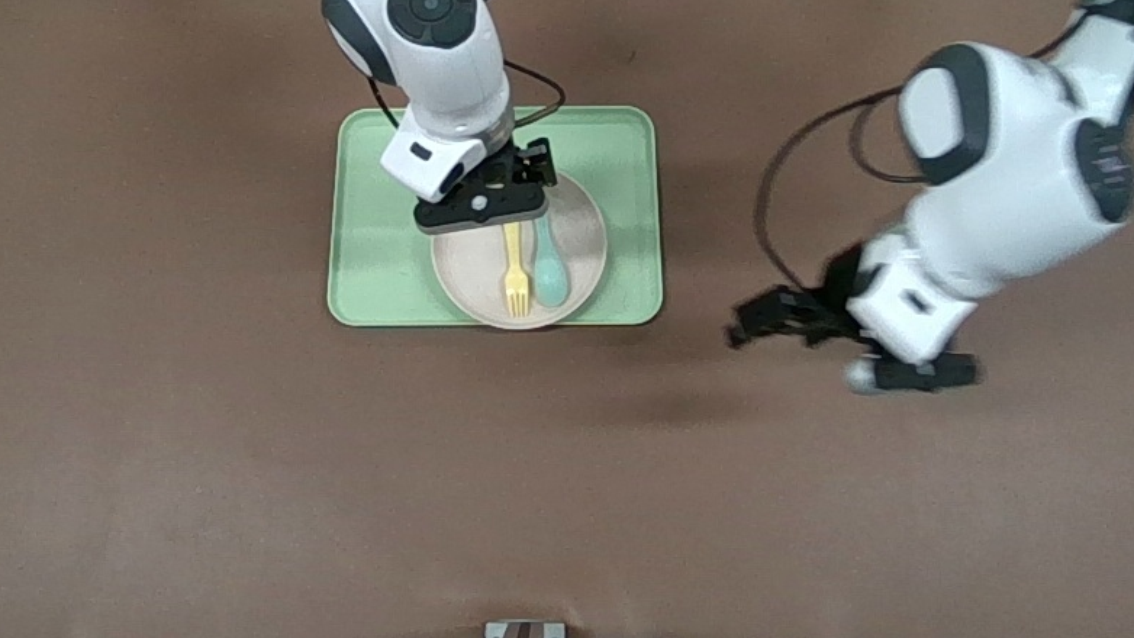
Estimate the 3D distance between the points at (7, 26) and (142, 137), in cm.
25.1
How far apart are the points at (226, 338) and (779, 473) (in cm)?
62.7
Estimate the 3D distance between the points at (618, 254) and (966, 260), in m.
0.479
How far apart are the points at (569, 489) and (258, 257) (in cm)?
44.4
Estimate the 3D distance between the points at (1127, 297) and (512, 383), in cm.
70.3
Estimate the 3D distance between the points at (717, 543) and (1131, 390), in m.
0.489
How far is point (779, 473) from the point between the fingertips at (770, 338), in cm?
21.6
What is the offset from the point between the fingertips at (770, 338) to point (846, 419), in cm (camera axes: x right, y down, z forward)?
12.2, 11.3, 15.0
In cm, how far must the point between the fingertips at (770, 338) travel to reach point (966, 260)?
24.8
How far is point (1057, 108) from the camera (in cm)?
63.6
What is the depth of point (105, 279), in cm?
111.6
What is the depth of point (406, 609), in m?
0.980
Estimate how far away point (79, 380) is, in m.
1.071
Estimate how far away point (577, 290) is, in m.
1.076
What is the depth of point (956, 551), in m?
0.990
